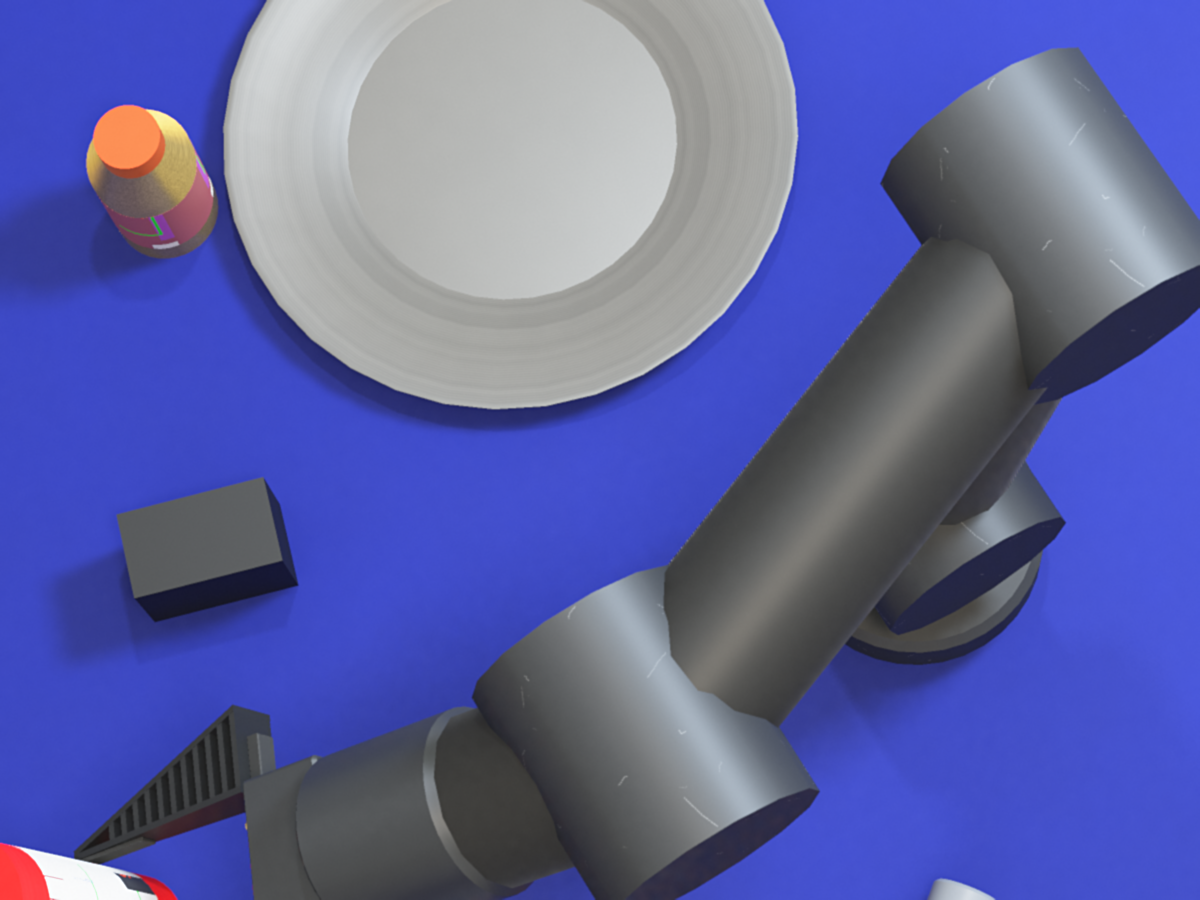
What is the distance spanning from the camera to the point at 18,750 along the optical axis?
1.67 m

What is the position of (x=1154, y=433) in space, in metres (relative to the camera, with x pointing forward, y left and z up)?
(1.673, -0.252, 0.007)

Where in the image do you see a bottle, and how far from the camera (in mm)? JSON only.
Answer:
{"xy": [151, 182], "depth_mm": 1651}

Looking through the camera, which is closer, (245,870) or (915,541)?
(915,541)

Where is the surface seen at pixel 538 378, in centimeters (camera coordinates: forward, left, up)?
(168.4, 2.8, 3.3)

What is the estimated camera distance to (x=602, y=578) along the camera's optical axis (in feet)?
5.49

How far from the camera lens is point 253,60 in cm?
173.3

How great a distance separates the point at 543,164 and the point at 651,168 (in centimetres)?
5.1

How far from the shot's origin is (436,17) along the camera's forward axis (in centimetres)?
174.6

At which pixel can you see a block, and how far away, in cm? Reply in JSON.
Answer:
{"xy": [207, 550], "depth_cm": 163.7}

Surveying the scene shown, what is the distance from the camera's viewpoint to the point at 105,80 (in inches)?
69.02

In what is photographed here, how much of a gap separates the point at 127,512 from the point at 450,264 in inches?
7.65

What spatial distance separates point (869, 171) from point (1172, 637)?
259 millimetres

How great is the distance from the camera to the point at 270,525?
1.64m

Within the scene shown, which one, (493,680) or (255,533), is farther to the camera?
(255,533)

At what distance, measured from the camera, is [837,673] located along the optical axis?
165.4 cm

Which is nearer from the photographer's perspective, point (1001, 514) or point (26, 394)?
point (1001, 514)

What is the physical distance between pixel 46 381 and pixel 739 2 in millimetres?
369

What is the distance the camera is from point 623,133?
5.657ft
